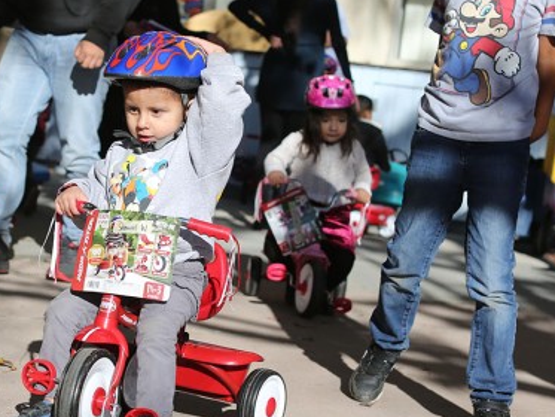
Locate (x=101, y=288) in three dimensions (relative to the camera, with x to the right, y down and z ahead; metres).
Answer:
(-0.54, 0.24, 4.55)

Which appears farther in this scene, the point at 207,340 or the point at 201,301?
the point at 207,340

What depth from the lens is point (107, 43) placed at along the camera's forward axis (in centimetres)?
727

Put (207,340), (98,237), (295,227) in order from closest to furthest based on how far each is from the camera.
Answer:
(98,237)
(207,340)
(295,227)

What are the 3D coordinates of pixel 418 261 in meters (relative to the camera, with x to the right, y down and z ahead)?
(0.51, 0.19, 5.48)

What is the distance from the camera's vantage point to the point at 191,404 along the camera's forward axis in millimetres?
5273

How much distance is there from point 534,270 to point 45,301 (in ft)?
17.0

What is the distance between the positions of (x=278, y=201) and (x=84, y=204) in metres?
3.21

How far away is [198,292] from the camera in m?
4.67

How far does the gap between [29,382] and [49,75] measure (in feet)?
11.0

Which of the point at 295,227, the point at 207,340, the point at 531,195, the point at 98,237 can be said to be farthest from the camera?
the point at 531,195

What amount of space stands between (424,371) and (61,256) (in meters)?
1.91

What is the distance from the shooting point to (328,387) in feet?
19.1

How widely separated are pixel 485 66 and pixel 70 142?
2818 mm

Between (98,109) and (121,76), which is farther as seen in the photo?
(98,109)

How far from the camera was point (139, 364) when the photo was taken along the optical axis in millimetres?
4429

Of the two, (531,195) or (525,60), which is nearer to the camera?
(525,60)

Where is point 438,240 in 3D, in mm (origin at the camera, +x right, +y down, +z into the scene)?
(587, 117, 5511)

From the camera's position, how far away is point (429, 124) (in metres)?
5.42

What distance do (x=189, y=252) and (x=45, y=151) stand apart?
12.0 metres

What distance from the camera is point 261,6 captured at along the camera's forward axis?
11.5m

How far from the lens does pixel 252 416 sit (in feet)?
15.4

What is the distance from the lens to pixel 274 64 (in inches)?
451
